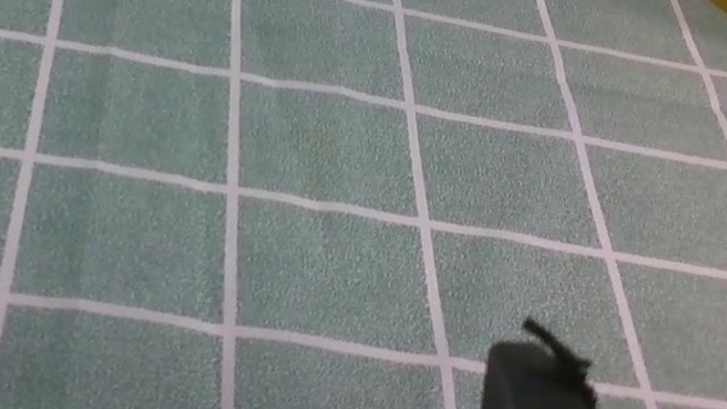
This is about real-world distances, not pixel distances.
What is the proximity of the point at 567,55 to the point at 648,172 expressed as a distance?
4.5cm

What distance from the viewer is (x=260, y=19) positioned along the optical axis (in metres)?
0.314

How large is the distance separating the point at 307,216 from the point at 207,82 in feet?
0.152

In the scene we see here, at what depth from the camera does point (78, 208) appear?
0.251 metres

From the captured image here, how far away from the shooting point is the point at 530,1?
36.1 centimetres

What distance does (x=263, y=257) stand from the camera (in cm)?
26.0

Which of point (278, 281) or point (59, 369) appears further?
point (278, 281)

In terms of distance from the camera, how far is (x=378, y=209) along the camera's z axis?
282mm

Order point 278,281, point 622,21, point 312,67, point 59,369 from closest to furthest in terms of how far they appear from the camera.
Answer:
1. point 59,369
2. point 278,281
3. point 312,67
4. point 622,21

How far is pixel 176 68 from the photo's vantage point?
29.0 centimetres

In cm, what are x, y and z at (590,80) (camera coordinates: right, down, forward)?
(6.5, -3.6, 34.5)

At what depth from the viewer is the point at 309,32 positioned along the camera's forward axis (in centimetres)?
31.7

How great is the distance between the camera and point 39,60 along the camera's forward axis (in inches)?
10.88

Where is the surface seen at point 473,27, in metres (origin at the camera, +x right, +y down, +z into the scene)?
(0.032, -0.052, 0.343)

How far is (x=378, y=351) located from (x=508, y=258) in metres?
0.049

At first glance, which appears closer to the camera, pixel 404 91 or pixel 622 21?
pixel 404 91

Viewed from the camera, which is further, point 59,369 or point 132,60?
point 132,60

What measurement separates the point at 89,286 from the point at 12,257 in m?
0.017

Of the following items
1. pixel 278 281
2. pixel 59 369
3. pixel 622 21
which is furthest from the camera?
pixel 622 21

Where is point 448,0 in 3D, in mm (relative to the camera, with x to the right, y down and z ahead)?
(25, -61, 347)

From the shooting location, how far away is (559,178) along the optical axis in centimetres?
31.2

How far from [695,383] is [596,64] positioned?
0.108 m
